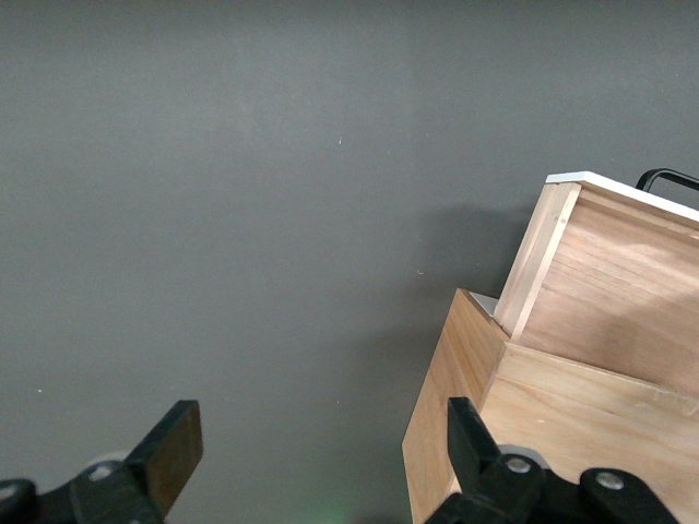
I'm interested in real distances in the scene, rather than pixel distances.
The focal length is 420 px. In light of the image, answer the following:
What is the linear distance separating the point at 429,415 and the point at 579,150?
39.6 centimetres

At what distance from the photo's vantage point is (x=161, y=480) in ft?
0.394

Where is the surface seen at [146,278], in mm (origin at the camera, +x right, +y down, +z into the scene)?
(-293, 17, 599)

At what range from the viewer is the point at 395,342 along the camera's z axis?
2.000 feet

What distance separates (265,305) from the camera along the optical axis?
603 mm

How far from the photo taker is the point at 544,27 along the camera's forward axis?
0.515 metres

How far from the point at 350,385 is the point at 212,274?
25.6cm

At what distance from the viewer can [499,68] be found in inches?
20.74

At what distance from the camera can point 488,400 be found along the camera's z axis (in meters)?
0.392

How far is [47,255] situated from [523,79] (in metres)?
0.689

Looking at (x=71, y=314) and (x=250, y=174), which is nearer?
(x=250, y=174)

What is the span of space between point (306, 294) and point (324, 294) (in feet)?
0.086

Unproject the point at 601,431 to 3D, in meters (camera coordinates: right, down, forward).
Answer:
(0.234, 0.156, 0.395)

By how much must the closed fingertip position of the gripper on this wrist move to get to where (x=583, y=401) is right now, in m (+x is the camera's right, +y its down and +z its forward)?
(0.224, 0.062, 0.224)

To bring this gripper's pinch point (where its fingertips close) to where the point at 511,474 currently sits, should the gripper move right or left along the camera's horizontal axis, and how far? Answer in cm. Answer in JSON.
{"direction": "right", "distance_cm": 4.9}

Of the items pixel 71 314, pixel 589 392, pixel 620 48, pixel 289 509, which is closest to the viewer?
pixel 589 392

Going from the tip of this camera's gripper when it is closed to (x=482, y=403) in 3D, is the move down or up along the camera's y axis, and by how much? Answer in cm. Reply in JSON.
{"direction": "down", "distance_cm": 6.6}

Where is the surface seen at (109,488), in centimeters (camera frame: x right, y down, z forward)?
(-5.7, 5.2, 9.9)

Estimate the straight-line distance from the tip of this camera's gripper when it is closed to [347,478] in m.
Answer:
0.566

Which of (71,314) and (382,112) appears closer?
(382,112)

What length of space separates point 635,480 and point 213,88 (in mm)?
578

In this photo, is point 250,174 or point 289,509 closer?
point 250,174

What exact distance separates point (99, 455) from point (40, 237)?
35.2cm

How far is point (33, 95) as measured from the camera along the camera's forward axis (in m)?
0.549

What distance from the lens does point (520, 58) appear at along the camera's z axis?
524 millimetres

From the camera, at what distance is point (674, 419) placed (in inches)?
15.37

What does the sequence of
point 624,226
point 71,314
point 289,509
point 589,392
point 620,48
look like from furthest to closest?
point 289,509, point 71,314, point 620,48, point 624,226, point 589,392
